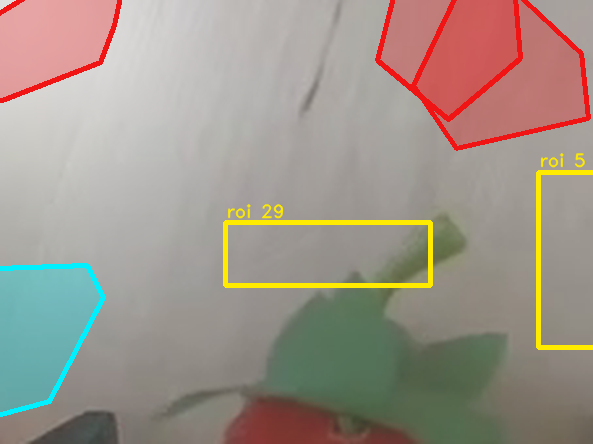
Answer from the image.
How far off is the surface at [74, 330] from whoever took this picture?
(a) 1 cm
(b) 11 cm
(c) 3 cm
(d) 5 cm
(b)
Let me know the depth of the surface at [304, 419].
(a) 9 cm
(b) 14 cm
(a)
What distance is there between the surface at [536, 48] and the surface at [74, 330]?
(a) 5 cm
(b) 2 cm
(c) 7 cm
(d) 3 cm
(c)
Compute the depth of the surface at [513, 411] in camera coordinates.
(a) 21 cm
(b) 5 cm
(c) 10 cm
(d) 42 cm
(c)
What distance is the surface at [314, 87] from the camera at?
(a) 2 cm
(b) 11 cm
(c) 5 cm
(b)
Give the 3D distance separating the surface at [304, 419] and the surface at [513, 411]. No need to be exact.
3 cm
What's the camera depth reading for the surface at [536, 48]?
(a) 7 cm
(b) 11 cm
(b)
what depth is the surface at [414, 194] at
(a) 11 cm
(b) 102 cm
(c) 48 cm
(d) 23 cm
(a)
